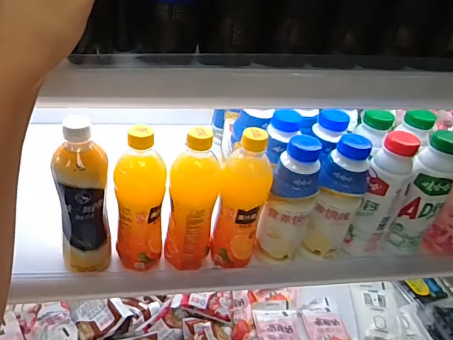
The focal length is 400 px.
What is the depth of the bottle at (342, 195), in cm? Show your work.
Endpoints: (355, 133), (323, 257)
Actual span ≈ 17.2 cm
Span in the image = √((355 − 323)² + (257 − 133)²) = 128 px
Depth = focal length × actual span ÷ span in the image = 400 × 17.2 ÷ 128 = 53.8 cm
